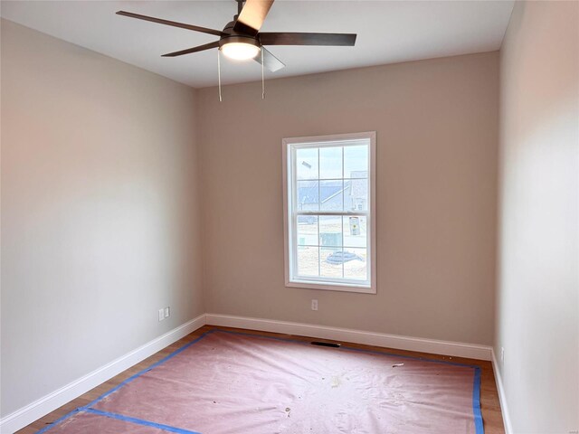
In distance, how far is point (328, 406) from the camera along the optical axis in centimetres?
270

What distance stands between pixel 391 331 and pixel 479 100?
216 centimetres

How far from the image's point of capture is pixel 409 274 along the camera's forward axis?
11.6 ft

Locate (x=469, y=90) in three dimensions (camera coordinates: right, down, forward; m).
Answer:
(1.49, -1.05, 3.24)

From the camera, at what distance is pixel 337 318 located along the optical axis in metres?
3.84

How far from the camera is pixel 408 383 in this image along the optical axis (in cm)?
298

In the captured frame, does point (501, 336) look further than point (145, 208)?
No

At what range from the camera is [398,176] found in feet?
11.5

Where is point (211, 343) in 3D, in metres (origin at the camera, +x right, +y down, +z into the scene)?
(-0.77, 1.24, 3.85)

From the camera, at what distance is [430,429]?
241 cm

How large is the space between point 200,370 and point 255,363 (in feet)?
1.53

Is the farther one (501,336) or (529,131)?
(501,336)

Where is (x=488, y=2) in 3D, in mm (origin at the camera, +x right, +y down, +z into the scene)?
(1187, -1278, 2322)

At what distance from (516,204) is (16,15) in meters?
3.19

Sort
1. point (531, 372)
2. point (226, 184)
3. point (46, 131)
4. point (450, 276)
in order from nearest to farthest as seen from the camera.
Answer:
point (531, 372) → point (46, 131) → point (450, 276) → point (226, 184)

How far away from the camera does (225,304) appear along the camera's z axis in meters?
4.31

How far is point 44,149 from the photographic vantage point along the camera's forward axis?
8.70 feet

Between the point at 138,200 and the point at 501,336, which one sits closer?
the point at 501,336

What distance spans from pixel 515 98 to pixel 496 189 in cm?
107

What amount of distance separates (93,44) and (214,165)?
164 cm

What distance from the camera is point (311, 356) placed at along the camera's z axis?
11.5 feet

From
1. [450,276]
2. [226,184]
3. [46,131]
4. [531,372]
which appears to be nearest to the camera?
[531,372]

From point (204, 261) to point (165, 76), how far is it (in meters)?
1.97
